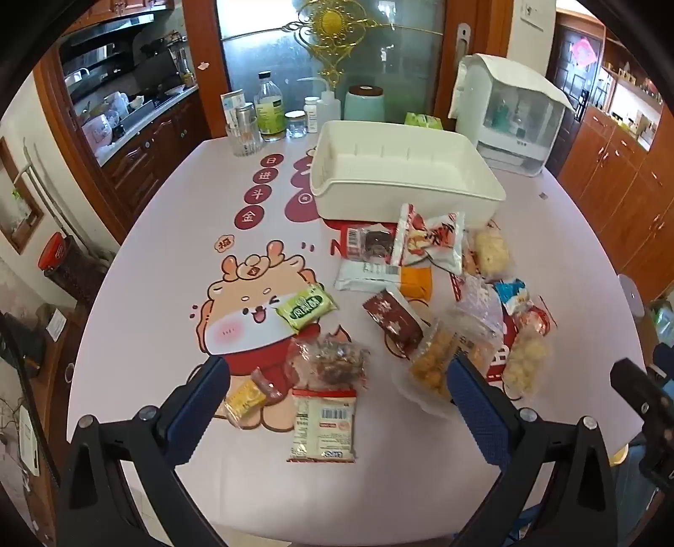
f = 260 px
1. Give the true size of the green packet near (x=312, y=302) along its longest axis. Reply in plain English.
At its longest, the green packet near (x=312, y=302) measures roughly 6.1 cm.
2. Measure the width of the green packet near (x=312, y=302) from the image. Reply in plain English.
The physical width of the green packet near (x=312, y=302) comes out to 4.1 cm.
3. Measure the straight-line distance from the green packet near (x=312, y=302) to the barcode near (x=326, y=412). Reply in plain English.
The estimated distance from the barcode near (x=326, y=412) to the green packet near (x=312, y=302) is 13.1 cm.
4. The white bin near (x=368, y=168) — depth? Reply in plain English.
The camera is separated from the white bin near (x=368, y=168) by 50.5 cm.
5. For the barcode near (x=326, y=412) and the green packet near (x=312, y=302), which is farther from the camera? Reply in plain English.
Comparing the green packet near (x=312, y=302) and the barcode near (x=326, y=412), the more distant object is the green packet.
